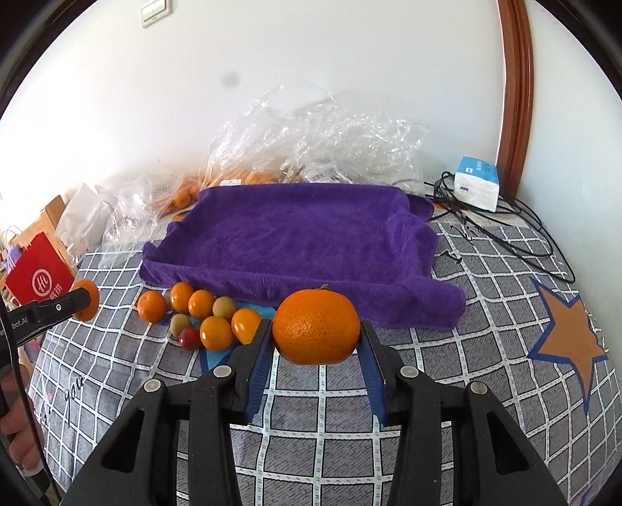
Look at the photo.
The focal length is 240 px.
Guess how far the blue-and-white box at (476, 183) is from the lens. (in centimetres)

33.7 cm

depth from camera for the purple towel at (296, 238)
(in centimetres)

32.0 cm

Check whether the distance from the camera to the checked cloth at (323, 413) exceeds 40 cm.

no

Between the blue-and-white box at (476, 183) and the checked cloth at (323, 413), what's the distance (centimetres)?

42.0 cm

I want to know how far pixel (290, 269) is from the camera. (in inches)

11.0 in

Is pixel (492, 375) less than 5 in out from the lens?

no

